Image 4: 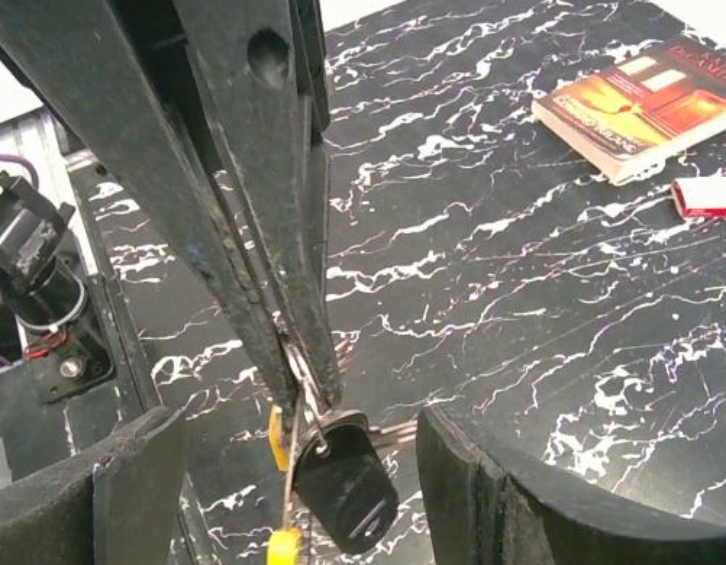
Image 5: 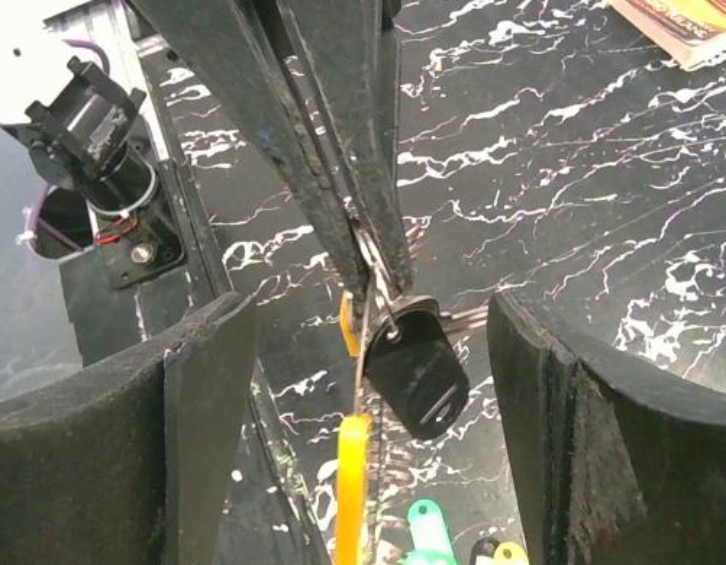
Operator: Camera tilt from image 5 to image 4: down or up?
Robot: Up.
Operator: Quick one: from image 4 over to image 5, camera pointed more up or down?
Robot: Down.
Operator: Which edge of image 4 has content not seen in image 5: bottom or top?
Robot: Top.
